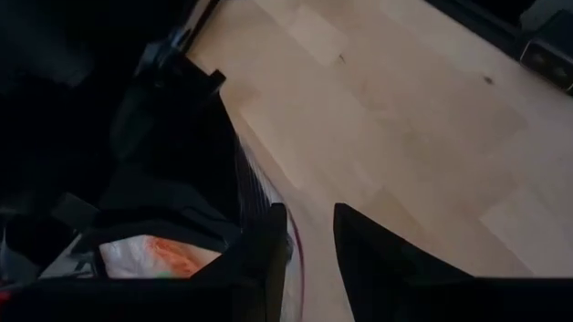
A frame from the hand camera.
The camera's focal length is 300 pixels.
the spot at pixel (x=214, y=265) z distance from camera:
6.3 centimeters.
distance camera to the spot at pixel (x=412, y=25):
30.8 centimeters.
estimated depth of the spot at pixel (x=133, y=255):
54.6 centimeters.
